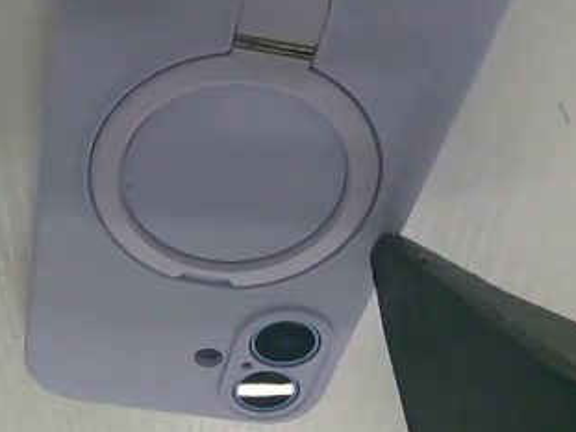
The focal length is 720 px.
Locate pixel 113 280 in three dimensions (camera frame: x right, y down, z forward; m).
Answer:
(-0.040, 0.014, 0.161)

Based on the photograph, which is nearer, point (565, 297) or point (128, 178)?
point (128, 178)

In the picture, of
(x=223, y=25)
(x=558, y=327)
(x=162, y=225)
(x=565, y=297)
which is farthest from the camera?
(x=565, y=297)

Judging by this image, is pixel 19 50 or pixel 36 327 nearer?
pixel 19 50

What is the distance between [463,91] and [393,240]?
0.103 feet

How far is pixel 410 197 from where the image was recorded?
15.8cm

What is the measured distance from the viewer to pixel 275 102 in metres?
0.138

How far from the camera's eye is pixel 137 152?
141 mm

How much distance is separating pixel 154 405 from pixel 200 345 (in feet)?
0.086

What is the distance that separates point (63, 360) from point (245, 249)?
57 mm

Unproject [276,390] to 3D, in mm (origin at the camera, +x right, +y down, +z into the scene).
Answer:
(-3, 44, 190)

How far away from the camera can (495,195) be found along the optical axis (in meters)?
0.177

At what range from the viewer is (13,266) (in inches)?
6.70

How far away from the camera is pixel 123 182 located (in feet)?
0.473

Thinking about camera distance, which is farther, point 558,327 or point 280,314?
point 280,314

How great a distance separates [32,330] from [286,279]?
6.3 centimetres

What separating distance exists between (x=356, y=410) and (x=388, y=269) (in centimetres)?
8.9

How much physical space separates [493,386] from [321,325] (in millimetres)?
79

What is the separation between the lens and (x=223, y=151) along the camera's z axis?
14.4 centimetres

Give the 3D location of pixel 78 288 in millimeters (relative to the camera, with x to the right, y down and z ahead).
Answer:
(-48, 16, 161)

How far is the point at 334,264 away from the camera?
166mm

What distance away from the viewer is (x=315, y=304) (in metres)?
0.173

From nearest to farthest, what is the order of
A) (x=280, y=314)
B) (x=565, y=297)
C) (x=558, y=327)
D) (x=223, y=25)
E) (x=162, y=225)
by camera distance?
(x=558, y=327) < (x=223, y=25) < (x=162, y=225) < (x=280, y=314) < (x=565, y=297)
